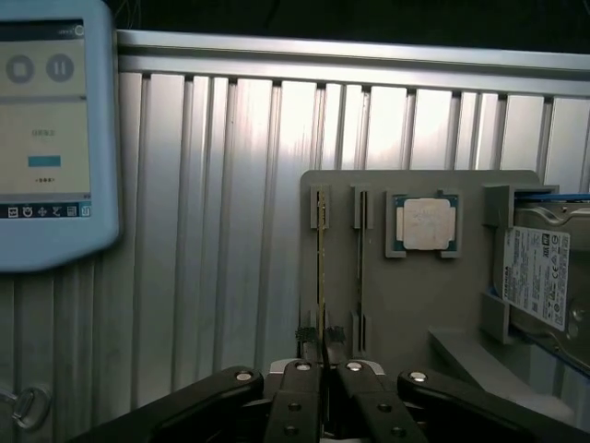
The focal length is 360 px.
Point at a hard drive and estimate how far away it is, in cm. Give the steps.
Location: (539, 278)
Edges: (542, 197), (542, 346)
Size in the image = 346 - 197 = 149 px
True size ~ 10.5 cm
Depth = focal length * true size / size in the image = 360 * 10.5 / 149 = 25.4 cm
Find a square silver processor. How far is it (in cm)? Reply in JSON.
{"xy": [427, 225], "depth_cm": 30.8}
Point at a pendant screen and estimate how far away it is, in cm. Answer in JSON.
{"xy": [46, 138], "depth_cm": 30.6}
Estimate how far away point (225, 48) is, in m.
0.324
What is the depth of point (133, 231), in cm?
33.9
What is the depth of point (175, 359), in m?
0.345
